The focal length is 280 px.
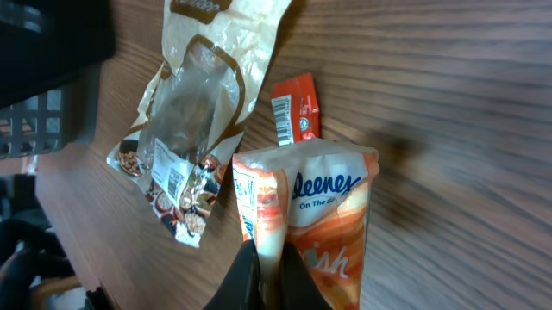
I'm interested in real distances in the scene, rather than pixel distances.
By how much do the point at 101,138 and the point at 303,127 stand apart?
1.143ft

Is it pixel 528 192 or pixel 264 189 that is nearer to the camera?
pixel 264 189

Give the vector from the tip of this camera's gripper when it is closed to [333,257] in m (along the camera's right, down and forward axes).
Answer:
(0.021, 0.002, 0.004)

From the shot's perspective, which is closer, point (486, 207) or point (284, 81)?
point (486, 207)

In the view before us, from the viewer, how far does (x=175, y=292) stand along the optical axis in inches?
11.43

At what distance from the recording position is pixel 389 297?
0.495ft

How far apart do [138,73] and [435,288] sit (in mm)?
333

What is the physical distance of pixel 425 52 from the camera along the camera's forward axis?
0.13 metres

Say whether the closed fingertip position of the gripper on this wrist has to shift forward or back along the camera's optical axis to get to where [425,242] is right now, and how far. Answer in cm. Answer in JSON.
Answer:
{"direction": "forward", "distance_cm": 4.4}

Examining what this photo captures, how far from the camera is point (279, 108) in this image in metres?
0.18

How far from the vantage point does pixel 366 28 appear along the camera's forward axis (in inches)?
5.96

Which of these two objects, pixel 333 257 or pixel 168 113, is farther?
pixel 168 113

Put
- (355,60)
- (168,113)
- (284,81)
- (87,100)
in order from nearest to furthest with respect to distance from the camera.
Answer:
(355,60), (284,81), (168,113), (87,100)

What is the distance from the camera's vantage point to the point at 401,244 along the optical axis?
14.6 centimetres

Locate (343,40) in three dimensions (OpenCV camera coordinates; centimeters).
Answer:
(4.0, -6.5, 16.0)

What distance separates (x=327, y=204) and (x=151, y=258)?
29.8cm

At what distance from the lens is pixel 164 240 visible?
29.9 centimetres

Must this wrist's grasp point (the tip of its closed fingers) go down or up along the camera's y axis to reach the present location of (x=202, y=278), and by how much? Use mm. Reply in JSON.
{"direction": "down", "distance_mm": 81}

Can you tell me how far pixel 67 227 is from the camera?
52.1 cm

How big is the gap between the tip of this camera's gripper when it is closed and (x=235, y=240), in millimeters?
141

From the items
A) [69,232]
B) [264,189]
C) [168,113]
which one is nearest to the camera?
[264,189]

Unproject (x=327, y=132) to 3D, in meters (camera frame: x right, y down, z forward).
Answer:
(0.033, -0.013, 0.170)

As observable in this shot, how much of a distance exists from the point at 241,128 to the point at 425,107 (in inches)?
4.92

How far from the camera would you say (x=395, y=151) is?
0.476 feet

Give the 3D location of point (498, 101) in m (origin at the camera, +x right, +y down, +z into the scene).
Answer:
(0.096, -0.022, 0.118)

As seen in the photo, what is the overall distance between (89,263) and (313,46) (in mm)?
500

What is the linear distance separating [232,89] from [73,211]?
18.14 inches
